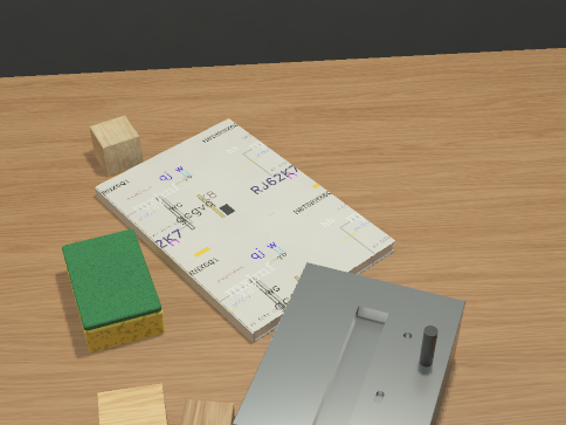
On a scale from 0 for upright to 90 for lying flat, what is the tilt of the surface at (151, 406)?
90°

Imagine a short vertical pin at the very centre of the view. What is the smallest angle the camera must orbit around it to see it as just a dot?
47°

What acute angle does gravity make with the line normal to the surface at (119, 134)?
1°

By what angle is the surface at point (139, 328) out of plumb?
0°

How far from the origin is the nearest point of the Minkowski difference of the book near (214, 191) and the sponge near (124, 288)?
15 mm

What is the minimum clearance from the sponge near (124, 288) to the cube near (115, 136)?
117 mm

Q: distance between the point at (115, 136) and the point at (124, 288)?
203 mm

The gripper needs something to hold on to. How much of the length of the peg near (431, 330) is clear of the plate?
34 mm

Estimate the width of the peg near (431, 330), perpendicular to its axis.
10 mm

